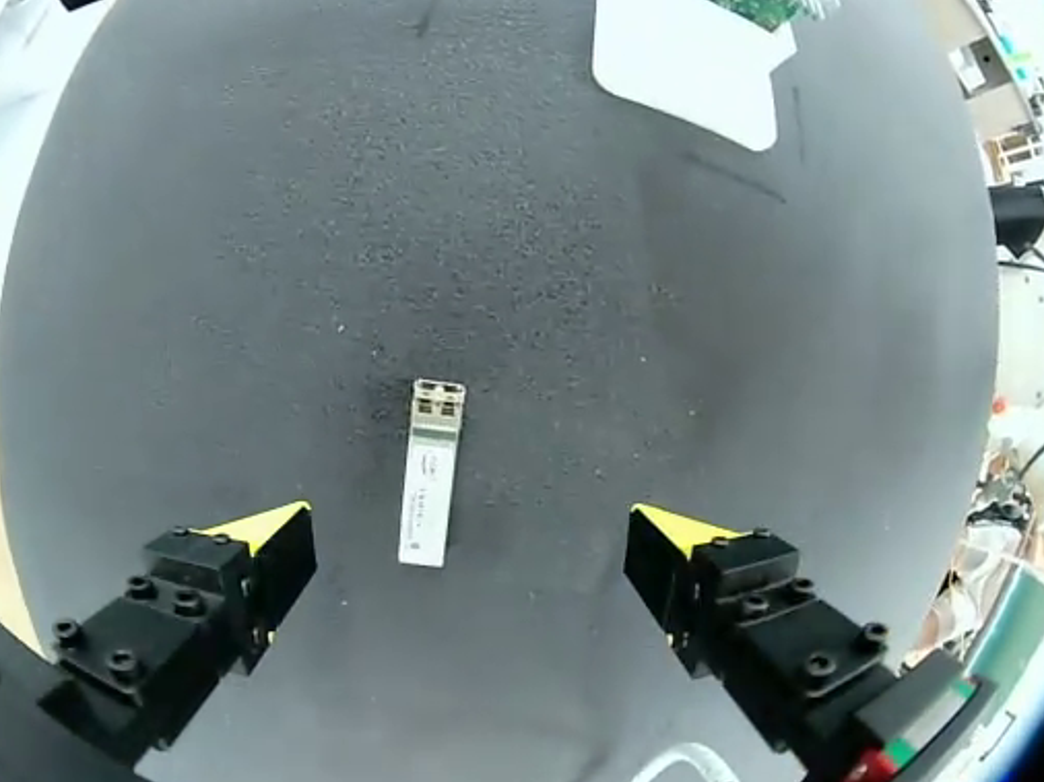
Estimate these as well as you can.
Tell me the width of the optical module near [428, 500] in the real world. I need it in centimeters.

1.5cm

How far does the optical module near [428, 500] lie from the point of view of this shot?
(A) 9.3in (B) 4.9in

B

